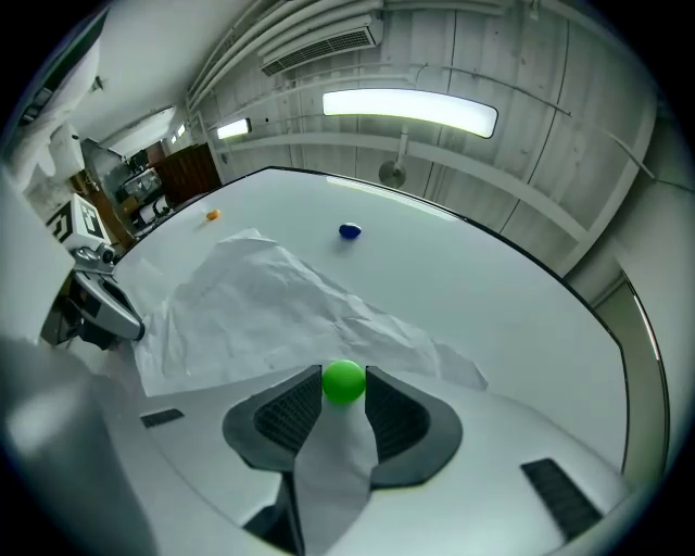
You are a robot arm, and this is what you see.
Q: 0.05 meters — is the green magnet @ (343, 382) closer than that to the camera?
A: Nope
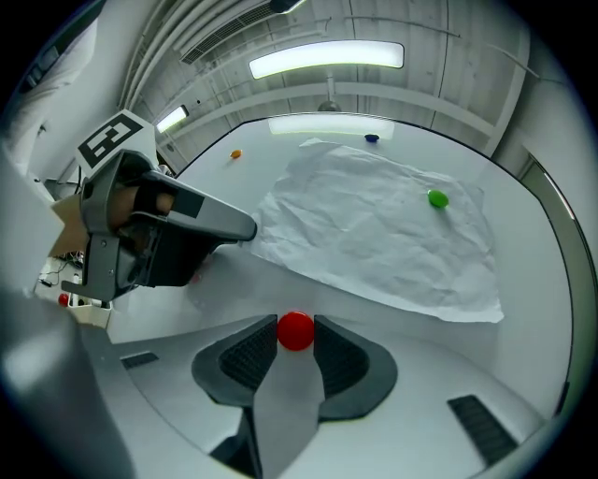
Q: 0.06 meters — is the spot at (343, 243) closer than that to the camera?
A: Nope
